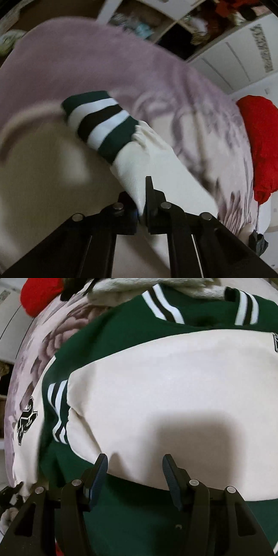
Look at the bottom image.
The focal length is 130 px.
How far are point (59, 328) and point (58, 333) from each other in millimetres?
34

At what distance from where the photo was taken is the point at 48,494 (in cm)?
6.5

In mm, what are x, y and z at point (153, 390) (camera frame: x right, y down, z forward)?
(16, -29, 144)

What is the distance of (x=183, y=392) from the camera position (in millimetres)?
133

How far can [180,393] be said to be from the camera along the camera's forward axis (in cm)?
13.4

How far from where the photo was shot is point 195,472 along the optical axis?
4.71 inches

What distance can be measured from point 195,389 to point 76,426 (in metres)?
0.149

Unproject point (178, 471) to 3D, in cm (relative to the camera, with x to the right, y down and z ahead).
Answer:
(3.0, 4.1, 9.4)

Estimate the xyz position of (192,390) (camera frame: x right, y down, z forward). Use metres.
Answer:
(0.056, -0.028, 0.131)

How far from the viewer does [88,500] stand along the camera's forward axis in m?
0.067

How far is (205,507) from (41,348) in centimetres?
56.8

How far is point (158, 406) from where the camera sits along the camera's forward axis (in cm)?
14.0

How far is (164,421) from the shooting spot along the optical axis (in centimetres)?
13.7

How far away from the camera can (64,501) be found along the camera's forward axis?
57 millimetres

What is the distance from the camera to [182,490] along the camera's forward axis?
0.243 feet
